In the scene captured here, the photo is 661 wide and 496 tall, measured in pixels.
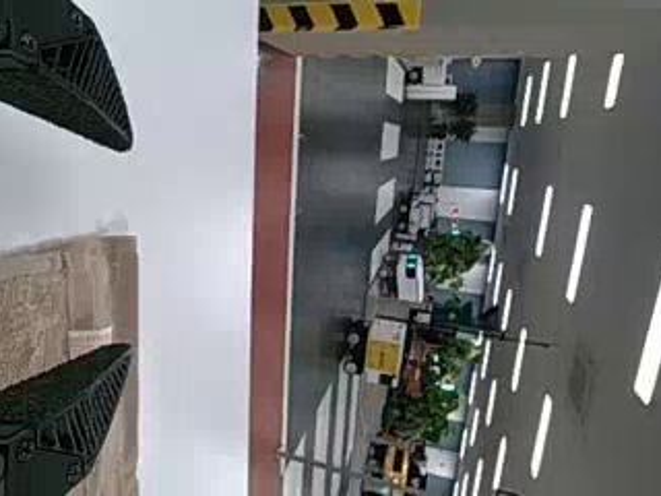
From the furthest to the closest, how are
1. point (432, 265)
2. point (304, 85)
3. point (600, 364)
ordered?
point (432, 265)
point (600, 364)
point (304, 85)

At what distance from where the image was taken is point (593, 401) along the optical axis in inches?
188.46

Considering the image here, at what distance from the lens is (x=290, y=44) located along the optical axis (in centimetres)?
229.1

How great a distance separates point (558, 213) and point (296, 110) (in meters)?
5.720

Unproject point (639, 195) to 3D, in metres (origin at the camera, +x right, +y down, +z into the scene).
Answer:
(2.884, -0.494, 4.352)

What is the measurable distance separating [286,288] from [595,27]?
7.455 ft

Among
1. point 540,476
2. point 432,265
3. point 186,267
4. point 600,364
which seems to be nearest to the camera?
point 186,267

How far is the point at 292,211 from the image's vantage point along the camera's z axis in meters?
3.104

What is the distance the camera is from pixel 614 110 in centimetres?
533.6

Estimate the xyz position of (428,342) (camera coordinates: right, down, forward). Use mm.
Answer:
(2948, 2859, 13815)

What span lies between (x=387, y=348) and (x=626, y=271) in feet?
8.294

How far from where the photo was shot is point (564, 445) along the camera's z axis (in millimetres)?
5516

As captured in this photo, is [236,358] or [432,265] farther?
[432,265]

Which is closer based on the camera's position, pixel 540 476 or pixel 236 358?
pixel 236 358

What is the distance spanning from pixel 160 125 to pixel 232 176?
10.7cm

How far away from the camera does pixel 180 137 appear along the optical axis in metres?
0.334

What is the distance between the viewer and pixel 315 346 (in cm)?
416.6

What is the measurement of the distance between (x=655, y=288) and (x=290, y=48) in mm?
3476

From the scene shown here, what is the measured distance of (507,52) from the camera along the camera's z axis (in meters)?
2.302

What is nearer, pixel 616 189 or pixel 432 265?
pixel 616 189

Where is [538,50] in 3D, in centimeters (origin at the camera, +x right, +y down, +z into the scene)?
(100.4, -95.9, 222.3)

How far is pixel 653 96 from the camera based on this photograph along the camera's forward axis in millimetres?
4337

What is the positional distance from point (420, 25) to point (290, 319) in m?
2.209
